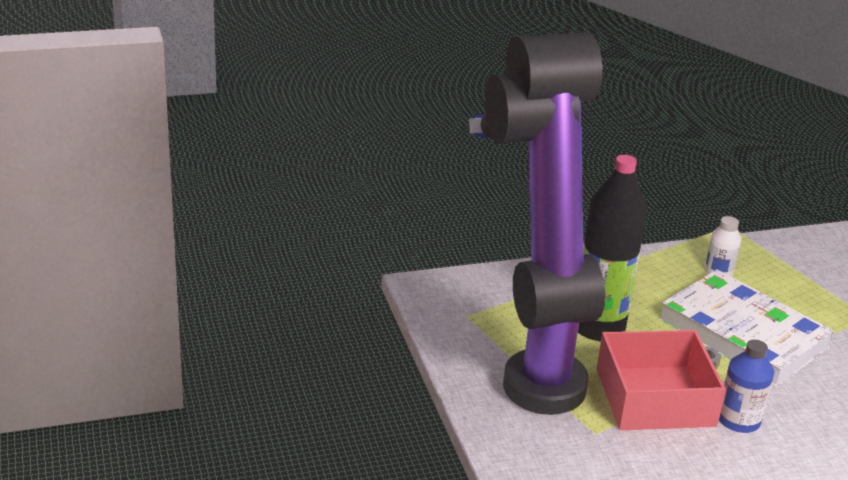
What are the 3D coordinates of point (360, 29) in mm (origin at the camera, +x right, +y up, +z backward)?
(-246, 815, -4926)

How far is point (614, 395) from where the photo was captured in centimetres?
189.2

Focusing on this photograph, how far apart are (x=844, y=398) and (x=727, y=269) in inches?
13.33

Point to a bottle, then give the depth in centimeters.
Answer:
[615, 244], 195.2 centimeters

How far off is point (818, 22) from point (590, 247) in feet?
9.91

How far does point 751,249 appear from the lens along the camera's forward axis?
231.6cm

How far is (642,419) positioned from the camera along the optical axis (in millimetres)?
1863

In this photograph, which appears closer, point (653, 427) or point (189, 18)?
point (653, 427)

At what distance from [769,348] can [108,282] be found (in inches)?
56.42

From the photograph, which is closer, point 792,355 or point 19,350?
point 792,355

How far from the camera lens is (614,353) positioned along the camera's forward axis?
1972 millimetres

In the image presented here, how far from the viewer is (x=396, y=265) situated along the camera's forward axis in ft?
11.65

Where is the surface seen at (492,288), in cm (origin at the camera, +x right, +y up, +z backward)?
(11.6, -8.2, -216.2)

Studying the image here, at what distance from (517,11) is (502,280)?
3163 millimetres

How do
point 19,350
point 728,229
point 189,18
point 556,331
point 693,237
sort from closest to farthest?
point 556,331 → point 728,229 → point 19,350 → point 693,237 → point 189,18

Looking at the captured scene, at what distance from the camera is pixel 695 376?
6.446 ft

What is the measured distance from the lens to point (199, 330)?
10.653ft

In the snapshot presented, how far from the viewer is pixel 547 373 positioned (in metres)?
1.88
